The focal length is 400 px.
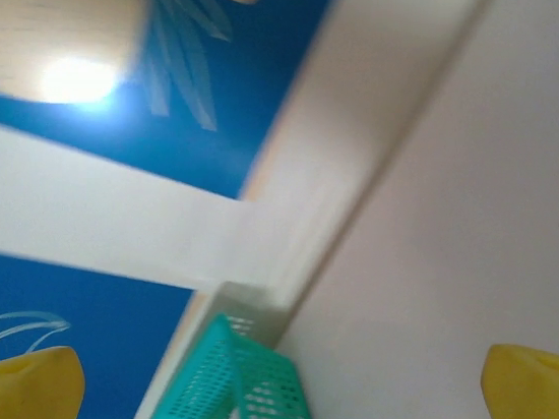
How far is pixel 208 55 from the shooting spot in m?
0.35

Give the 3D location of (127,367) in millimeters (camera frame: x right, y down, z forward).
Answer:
(-191, 199, 493)

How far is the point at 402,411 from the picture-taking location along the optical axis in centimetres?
33.3

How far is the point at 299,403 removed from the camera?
16.62 inches

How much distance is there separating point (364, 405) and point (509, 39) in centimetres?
35.1

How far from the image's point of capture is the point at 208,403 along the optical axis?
1.727ft

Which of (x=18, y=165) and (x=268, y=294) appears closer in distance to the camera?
(x=18, y=165)

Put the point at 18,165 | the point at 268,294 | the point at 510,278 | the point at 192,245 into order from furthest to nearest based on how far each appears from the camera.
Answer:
the point at 268,294, the point at 192,245, the point at 18,165, the point at 510,278

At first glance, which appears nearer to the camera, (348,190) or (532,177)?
(532,177)

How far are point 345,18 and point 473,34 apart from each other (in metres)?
0.12

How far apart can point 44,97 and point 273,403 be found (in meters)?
0.35

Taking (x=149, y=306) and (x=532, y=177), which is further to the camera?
(x=149, y=306)

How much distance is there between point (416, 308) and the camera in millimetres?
351

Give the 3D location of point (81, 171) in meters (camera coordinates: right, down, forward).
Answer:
(-0.181, -0.035, 0.362)

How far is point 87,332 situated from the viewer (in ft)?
1.47

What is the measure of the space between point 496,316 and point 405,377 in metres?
0.10

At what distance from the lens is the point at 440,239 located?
0.35 meters

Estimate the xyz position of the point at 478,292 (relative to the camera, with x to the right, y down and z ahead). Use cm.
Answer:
(15.3, 6.4, 30.6)

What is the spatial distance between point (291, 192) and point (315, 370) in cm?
20.0

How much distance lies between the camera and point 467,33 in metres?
0.39

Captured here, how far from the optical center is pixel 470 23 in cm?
39.2

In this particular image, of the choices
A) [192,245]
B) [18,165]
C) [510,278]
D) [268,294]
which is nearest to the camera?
[510,278]

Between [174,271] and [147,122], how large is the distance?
0.559 ft
